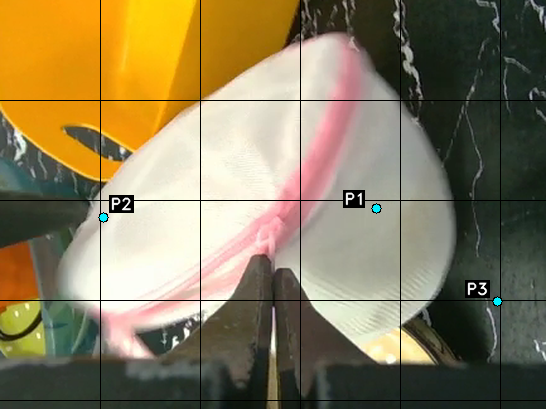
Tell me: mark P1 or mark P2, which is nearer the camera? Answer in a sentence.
Between mark P1 and mark P2, the one that comes first in depth is mark P1.
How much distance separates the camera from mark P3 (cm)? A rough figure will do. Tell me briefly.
The depth at mark P3 is 30 centimetres.
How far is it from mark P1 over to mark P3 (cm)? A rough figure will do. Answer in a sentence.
distance from mark P1 to mark P3 is roughly 17 centimetres
